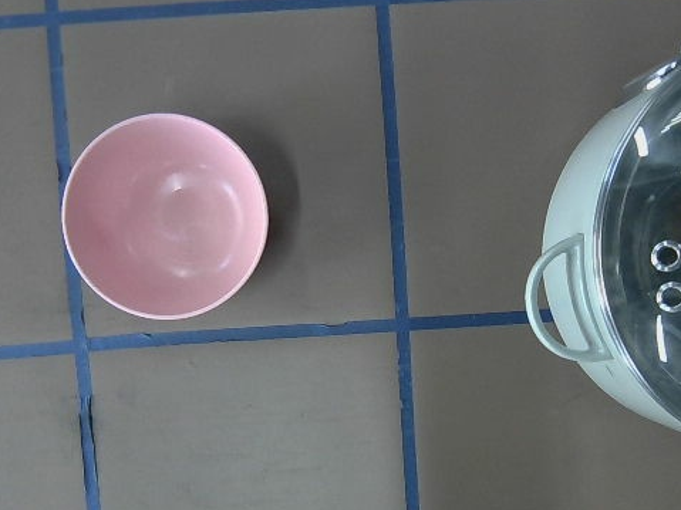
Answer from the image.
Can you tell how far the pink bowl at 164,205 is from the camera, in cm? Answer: 47.6 centimetres.
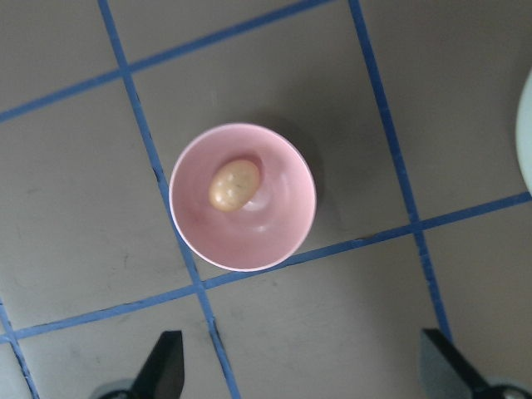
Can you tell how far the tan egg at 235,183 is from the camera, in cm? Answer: 37.9 centimetres.
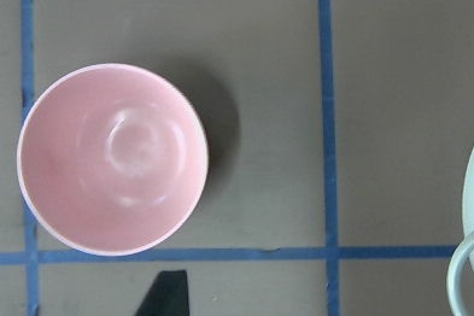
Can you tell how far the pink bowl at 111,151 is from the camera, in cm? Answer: 43.9 centimetres.
